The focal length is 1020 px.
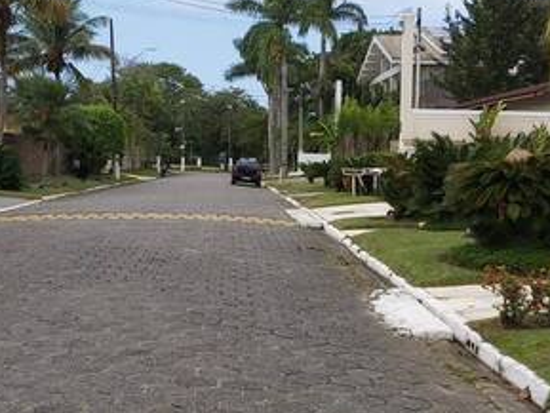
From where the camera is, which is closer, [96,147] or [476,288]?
[476,288]

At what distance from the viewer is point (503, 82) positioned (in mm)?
48233

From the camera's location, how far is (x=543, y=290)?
9.03 meters

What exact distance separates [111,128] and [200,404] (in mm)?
44100

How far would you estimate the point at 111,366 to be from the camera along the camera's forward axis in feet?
24.7

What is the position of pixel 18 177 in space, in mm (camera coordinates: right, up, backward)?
(-9045, 1002, -36365)

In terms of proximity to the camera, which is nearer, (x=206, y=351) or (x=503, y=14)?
(x=206, y=351)

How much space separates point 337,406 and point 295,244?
11376 millimetres

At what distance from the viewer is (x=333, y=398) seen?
6.77 metres

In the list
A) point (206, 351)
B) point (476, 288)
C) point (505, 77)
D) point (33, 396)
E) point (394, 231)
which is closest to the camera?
point (33, 396)

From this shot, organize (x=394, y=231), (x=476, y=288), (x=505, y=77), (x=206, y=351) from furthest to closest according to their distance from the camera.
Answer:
1. (x=505, y=77)
2. (x=394, y=231)
3. (x=476, y=288)
4. (x=206, y=351)

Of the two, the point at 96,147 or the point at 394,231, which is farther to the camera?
the point at 96,147

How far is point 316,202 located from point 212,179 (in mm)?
32024

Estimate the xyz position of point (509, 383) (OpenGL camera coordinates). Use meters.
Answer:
(1.78, -1.35, -7.65)

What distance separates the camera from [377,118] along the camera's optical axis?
135ft

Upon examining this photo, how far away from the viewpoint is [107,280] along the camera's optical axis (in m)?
12.2

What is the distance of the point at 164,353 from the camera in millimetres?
8025

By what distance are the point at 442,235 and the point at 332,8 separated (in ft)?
124

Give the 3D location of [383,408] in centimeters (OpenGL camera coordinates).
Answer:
(71, -132, -661)

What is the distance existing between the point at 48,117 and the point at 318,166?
37.4 feet

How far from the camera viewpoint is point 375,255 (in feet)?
50.9

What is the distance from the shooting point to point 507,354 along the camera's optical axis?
8.11 m

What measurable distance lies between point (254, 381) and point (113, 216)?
17068mm
